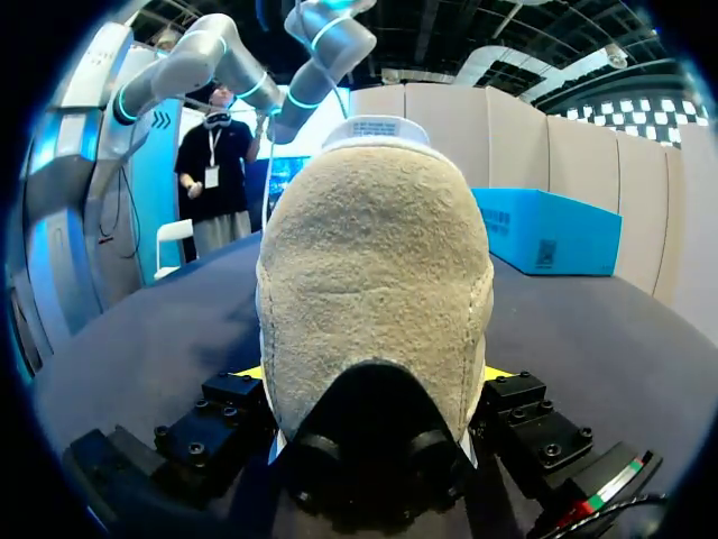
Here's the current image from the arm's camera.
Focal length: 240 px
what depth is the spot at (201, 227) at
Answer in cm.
The depth is 104.4 cm.
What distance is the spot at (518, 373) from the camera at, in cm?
The depth is 13.6 cm.
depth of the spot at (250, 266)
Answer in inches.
Looks like 14.2 in.
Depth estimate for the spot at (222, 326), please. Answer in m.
0.188 m or so.
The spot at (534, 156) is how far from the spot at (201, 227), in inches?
102.0 in or so.
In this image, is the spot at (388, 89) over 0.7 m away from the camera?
Yes
